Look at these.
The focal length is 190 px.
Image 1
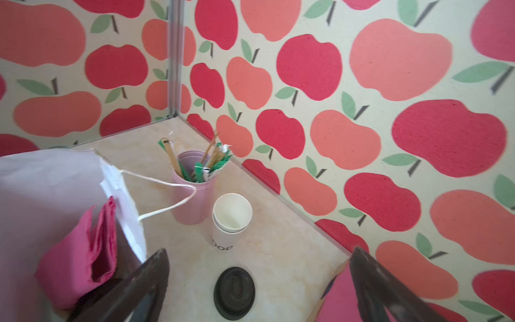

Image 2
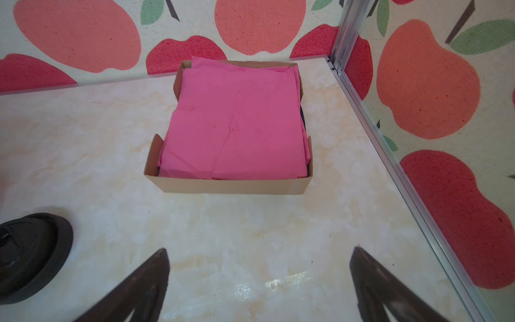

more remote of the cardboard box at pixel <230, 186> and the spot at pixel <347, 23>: spot at pixel <347, 23>
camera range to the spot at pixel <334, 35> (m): 0.424
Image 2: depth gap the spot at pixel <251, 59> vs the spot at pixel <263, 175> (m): 0.209
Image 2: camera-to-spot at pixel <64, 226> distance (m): 0.242
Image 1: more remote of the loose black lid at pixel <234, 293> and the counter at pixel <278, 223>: counter
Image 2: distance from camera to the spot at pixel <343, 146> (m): 0.309
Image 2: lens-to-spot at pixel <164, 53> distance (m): 0.395
